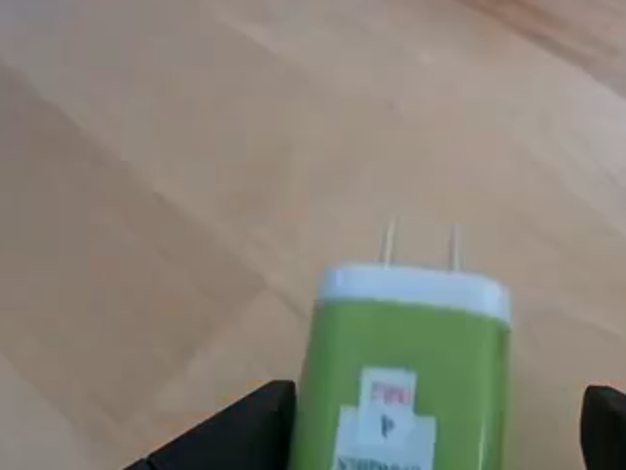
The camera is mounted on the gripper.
[INFO] TCP lateral offset to the green plug adapter seen at column 403, row 408: Left by 6 millimetres
[INFO] EE-frame vertical error the green plug adapter seen at column 403, row 408: Up by 10 millimetres
